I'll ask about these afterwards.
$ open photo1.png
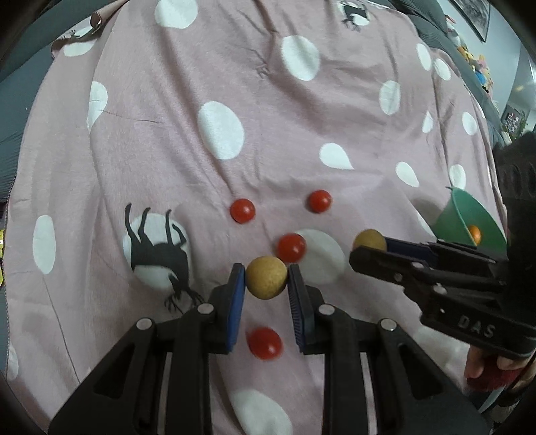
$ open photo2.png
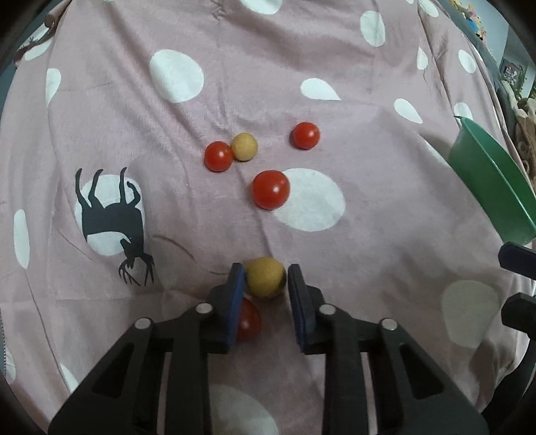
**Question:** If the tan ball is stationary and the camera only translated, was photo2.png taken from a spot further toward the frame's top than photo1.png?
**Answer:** No

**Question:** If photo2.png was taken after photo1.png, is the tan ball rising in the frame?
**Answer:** Yes

